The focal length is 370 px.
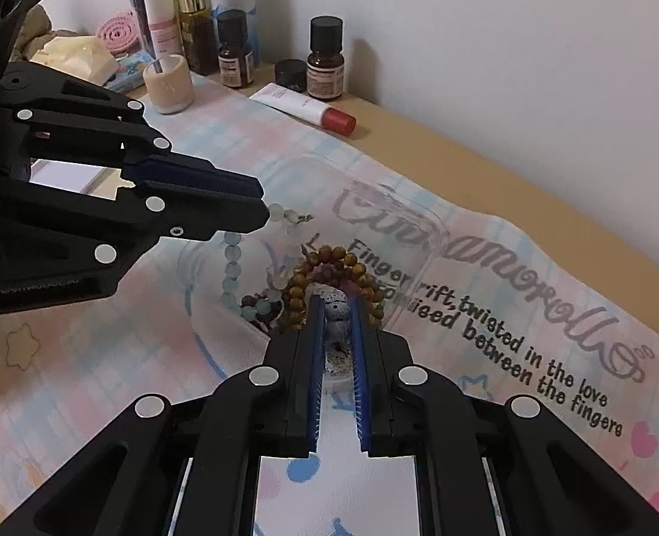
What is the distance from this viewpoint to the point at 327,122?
0.302 meters

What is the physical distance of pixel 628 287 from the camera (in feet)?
0.767

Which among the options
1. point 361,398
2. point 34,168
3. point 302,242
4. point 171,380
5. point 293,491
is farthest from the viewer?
point 34,168

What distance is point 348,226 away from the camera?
0.830 ft

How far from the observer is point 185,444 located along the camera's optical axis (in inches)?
2.67

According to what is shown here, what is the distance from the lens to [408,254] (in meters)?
0.243

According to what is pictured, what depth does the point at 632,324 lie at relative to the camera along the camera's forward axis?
212mm

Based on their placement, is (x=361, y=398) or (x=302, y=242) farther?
(x=302, y=242)

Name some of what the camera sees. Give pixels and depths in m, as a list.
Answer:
- cream tube [303,101]: 0.308 m

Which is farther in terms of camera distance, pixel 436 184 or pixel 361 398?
pixel 436 184

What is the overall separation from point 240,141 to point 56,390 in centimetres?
24.4

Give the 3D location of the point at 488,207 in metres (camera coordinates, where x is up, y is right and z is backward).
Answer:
(0.046, 0.127, -0.272)

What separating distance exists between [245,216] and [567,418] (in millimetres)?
221

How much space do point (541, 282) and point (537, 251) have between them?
0.96 inches

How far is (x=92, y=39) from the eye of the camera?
0.932ft

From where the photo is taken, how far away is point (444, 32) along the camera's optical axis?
0.837 ft

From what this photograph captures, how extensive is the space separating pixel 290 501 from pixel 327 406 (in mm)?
57

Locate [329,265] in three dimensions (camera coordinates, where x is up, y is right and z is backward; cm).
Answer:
(0.2, 0.0, -21.2)
